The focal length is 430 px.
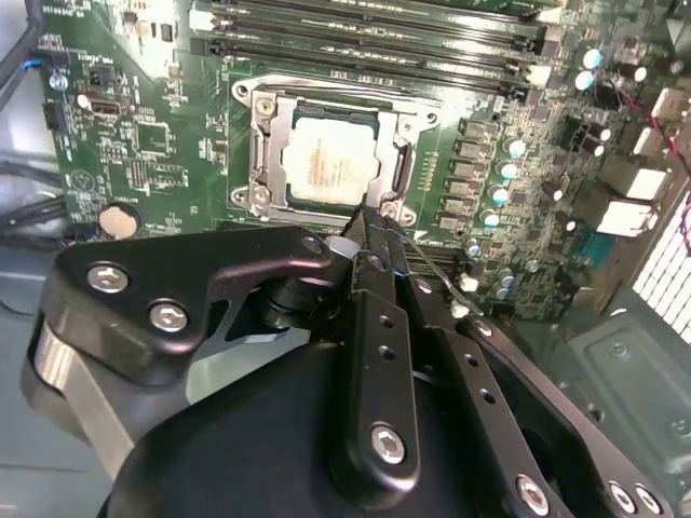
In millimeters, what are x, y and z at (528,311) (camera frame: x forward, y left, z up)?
(277, -120, -35)

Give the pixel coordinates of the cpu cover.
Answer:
[273, 140]

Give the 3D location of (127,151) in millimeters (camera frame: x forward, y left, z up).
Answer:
(222, 112, 55)

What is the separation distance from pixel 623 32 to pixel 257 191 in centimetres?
19.0

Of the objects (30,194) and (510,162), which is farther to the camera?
(30,194)

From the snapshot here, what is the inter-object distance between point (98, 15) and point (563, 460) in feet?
0.79

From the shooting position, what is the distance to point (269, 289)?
10.6 centimetres

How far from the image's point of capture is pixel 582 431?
3.55 inches

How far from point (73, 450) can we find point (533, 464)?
6.81 inches

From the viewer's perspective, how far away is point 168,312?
0.07 m

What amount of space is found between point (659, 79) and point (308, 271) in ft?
0.66

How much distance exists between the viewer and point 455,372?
0.09 m

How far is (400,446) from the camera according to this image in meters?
0.06

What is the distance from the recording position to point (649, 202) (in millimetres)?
209

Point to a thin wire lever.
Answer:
[429, 261]

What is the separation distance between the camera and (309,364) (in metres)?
0.08

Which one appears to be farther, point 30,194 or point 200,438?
point 30,194

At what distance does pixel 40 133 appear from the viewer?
0.23 metres
